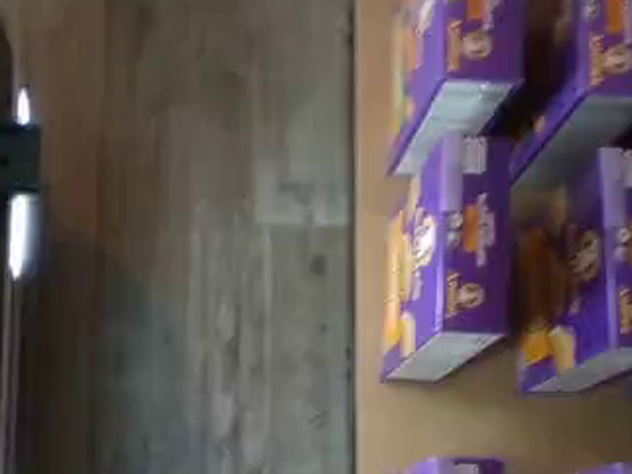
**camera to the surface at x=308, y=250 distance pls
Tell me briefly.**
Estimated at 1061 mm.

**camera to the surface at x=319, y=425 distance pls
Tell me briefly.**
Estimated at 1017 mm.

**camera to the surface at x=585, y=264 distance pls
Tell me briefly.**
Estimated at 843 mm.

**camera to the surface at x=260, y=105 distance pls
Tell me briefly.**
Estimated at 1096 mm.

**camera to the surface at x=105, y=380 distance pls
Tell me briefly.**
Estimated at 1004 mm.

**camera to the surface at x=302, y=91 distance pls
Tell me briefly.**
Estimated at 1105 mm.

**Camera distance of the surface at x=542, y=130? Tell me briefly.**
That's 930 mm.

